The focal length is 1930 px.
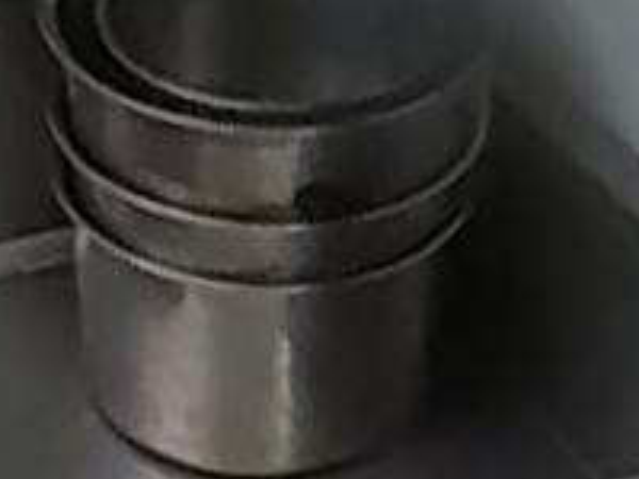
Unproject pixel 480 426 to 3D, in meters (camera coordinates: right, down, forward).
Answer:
(0.077, 0.089, 0.922)

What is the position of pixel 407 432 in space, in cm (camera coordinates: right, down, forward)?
(4.2, 9.2, 92.1)

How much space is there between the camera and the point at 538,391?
3.009 feet

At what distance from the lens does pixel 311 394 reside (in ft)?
2.947

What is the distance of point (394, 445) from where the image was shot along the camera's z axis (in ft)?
3.029

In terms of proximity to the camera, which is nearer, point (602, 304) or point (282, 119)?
point (282, 119)

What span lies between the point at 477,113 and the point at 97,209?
181mm

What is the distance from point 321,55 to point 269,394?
16.1cm

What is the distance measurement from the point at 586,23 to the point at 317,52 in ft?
0.445

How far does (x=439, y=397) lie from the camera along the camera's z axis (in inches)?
36.15

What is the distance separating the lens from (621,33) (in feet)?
3.107

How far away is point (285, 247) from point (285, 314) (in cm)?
3.9

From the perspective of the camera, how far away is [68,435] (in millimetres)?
961

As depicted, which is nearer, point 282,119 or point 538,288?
point 282,119

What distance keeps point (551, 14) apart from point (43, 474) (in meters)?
0.335

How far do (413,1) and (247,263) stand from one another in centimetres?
15.9

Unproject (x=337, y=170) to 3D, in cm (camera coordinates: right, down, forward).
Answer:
(0.7, -2.9, 81.4)

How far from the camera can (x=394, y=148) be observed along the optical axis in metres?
0.814

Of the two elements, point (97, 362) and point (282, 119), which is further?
point (97, 362)

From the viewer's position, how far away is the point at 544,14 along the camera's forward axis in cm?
93.1

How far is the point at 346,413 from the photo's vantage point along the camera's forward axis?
91.0 cm
